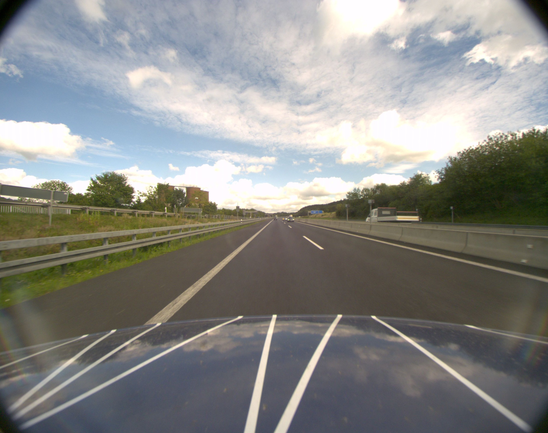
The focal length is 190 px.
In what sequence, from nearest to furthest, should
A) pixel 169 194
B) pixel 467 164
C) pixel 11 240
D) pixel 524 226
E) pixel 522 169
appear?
pixel 11 240 < pixel 524 226 < pixel 522 169 < pixel 467 164 < pixel 169 194

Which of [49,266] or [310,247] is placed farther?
[310,247]

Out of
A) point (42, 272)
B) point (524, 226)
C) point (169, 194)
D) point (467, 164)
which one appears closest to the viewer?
point (42, 272)

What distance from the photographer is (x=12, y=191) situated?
9065 mm

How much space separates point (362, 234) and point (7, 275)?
16350 millimetres

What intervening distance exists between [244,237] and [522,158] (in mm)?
29953

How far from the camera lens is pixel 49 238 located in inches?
330

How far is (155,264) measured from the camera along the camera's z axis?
7.34 m

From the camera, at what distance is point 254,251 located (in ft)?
30.4

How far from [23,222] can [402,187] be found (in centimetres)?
5395

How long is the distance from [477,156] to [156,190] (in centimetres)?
5764

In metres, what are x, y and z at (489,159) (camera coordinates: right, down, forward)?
(26.44, -7.33, 23.74)

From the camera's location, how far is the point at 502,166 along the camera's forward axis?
69.9ft

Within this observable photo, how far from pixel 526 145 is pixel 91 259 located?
37.9 meters

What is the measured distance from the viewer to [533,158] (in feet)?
68.3

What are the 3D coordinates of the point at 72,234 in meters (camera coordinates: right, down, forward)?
(-10.56, 0.83, 10.02)

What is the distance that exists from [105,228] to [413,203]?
44.6 m

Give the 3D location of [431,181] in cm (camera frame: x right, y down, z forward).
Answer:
(3403, -816, 4189)

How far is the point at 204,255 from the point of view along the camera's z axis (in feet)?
29.2

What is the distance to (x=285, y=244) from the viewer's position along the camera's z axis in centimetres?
1145

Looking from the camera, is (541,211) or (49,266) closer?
(49,266)

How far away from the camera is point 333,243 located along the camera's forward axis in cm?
1126

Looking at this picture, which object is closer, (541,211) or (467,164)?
(541,211)
